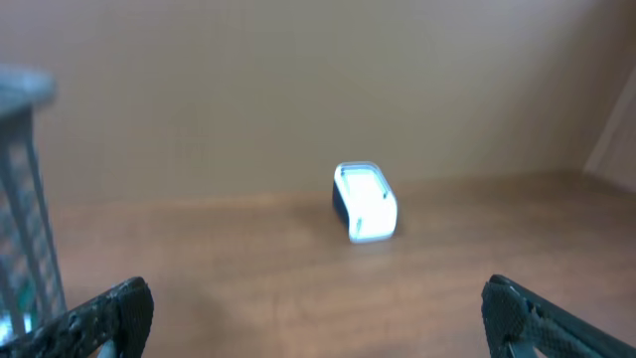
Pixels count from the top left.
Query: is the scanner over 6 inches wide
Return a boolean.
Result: False
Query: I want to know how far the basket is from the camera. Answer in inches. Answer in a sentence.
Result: The depth is 9.7 inches.
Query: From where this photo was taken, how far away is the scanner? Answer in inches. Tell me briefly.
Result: Close to 21.5 inches.
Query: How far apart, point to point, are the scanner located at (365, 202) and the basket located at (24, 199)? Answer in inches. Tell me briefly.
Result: About 16.8 inches apart.
